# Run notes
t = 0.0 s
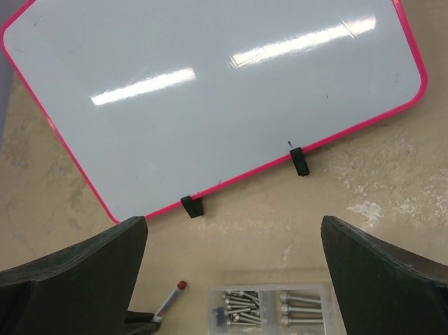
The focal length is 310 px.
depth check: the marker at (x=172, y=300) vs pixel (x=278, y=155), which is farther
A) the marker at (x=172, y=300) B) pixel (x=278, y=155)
A) the marker at (x=172, y=300)
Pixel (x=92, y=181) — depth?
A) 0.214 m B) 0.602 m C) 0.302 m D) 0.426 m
D) 0.426 m
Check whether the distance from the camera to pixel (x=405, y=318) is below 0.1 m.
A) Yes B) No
A) Yes
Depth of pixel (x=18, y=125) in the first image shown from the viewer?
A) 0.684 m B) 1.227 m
A) 0.684 m
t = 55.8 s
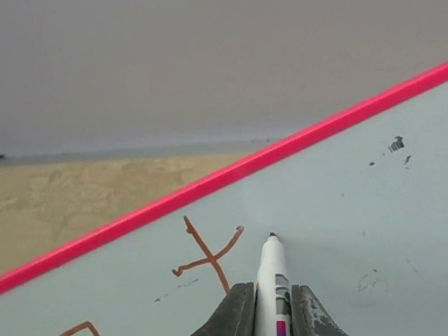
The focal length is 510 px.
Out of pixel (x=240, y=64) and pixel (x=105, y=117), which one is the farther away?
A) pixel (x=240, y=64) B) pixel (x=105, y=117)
B) pixel (x=105, y=117)
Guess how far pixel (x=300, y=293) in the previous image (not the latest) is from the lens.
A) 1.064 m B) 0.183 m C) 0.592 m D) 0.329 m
D) 0.329 m
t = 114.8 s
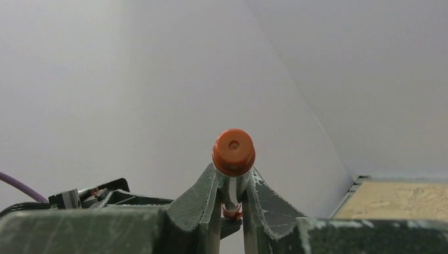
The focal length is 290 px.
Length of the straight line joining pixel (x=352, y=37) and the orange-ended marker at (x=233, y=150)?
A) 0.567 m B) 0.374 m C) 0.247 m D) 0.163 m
A) 0.567 m
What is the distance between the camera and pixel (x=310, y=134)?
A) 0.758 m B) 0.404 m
A) 0.758 m
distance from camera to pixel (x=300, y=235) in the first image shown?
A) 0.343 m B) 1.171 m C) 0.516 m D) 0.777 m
A) 0.343 m
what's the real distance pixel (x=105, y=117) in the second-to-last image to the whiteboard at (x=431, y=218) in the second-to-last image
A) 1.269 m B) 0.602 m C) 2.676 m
B) 0.602 m
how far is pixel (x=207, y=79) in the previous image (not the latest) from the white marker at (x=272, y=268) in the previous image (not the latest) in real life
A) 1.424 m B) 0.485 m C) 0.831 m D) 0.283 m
B) 0.485 m
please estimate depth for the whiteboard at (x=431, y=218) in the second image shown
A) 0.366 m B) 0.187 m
B) 0.187 m
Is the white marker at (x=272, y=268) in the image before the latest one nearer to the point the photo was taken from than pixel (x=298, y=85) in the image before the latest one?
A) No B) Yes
B) Yes
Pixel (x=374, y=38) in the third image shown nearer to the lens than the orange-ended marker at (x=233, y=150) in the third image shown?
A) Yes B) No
B) No
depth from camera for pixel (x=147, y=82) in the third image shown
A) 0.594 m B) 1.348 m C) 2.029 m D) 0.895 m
A) 0.594 m
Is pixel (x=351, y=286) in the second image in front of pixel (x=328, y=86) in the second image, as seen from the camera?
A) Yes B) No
A) Yes
